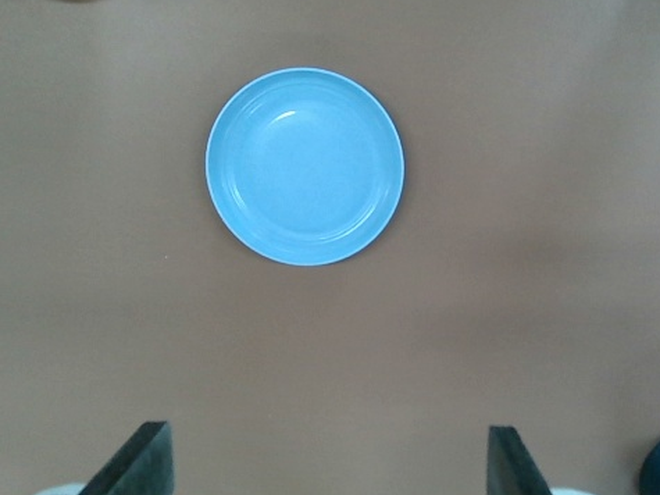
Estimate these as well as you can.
Input: Where's the blue plate seen at (304,167) relative to the claw, left or right? Reply in plain English.
Output: Confirmed: left.
Input: What is the vertical displacement of the blue plate seen at (304,167) from the gripper axis in the end effector's frame? A rough figure will do. Reply in plain English.
Output: Approximately 9 centimeters up.
Input: How much more must the gripper move forward for its fingers to be level with the blue plate seen at (304,167)? A rough figure will do. Reply in plain English.
Output: 41 centimeters ahead.
